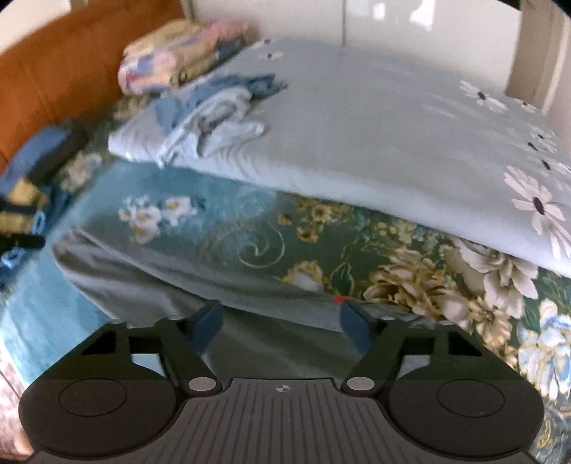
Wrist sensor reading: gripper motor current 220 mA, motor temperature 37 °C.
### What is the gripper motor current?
220 mA

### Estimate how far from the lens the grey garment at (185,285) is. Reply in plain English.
Roughly 390 millimeters from the viewpoint.

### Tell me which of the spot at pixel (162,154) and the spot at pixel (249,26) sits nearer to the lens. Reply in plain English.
Looks like the spot at pixel (162,154).

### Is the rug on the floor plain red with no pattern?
No, the rug has a floral pattern, with dark and blue areas and pale flowers.

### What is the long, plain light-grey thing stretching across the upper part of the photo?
It looks like a bed or mattress with a plain light-grey cover.

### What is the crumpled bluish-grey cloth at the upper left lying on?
On the light-grey bed

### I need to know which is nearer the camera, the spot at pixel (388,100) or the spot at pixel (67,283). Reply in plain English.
The spot at pixel (67,283) is nearer.

